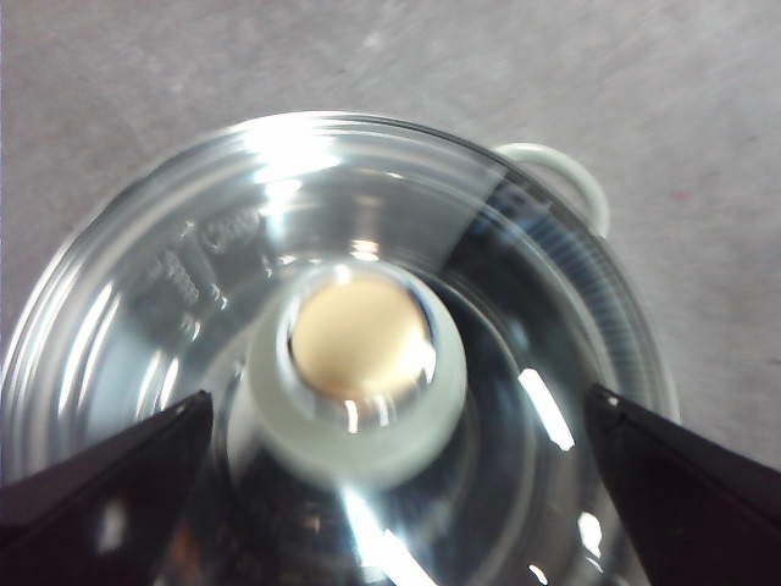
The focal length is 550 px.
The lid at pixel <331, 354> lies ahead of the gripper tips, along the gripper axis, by 3 cm.
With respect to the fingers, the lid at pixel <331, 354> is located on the left.
